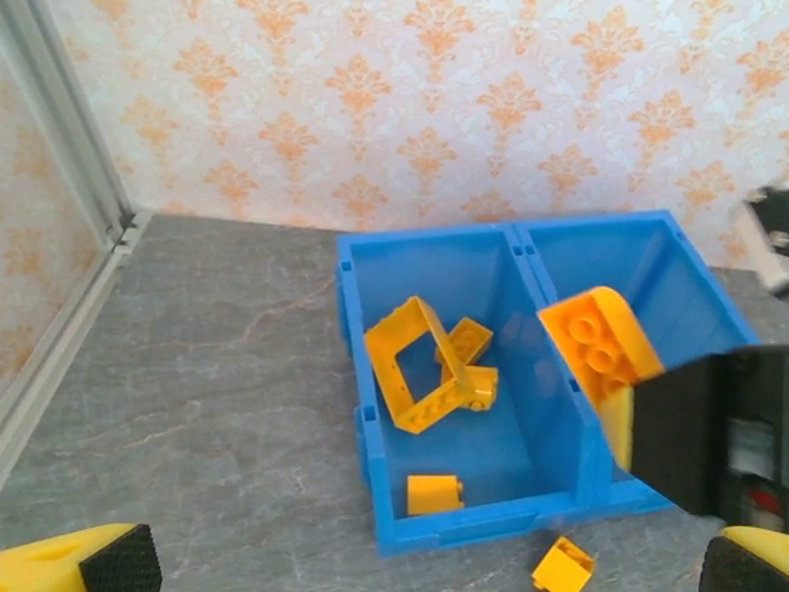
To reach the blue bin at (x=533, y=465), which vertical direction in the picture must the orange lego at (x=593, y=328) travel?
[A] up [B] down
[B]
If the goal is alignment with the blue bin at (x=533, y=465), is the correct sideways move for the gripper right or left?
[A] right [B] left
[A]
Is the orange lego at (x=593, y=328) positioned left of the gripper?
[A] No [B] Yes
[A]
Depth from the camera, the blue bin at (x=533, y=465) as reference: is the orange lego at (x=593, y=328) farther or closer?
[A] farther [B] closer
[B]
